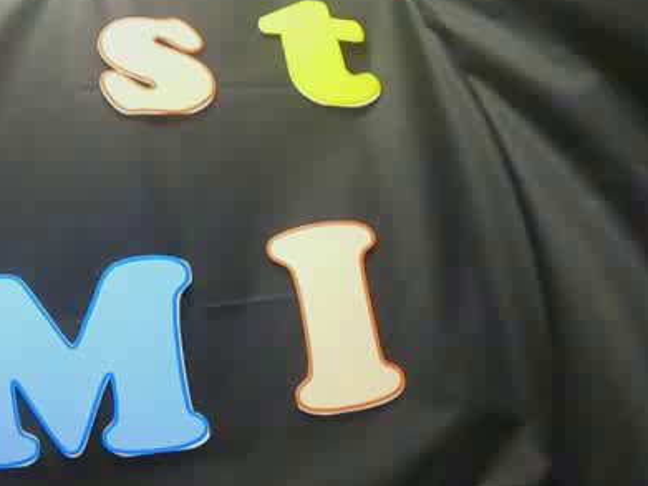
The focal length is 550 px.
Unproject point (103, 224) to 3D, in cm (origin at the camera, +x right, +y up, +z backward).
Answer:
(-31.3, 3.5, -72.0)

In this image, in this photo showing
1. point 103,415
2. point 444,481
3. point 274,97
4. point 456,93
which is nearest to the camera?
point 103,415

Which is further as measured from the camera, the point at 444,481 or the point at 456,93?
the point at 456,93

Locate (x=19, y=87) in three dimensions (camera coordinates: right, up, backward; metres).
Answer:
(-0.460, 0.315, -0.740)

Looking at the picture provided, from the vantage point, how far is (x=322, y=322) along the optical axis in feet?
2.605

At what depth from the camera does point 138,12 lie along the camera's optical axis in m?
0.882

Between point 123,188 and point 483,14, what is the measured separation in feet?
3.165

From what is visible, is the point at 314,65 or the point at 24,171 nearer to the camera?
the point at 24,171

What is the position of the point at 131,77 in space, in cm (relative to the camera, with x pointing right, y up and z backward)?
(-29.4, 33.0, -82.9)

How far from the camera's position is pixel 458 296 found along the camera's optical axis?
89.4 centimetres

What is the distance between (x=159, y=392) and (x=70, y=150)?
0.437 meters

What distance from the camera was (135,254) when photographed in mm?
724

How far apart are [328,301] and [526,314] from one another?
384 mm

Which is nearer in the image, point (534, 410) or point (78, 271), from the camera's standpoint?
point (78, 271)

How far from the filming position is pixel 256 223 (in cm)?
81.3

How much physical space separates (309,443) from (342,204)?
0.424 m

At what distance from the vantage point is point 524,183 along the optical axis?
3.228 ft

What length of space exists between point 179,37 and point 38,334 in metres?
0.649

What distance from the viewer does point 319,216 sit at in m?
0.857

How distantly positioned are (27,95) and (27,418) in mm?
583

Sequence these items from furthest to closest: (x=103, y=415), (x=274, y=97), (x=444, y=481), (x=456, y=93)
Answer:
(x=456, y=93) > (x=274, y=97) > (x=444, y=481) > (x=103, y=415)

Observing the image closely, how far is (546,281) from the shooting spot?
0.944 m

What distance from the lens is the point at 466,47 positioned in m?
1.081
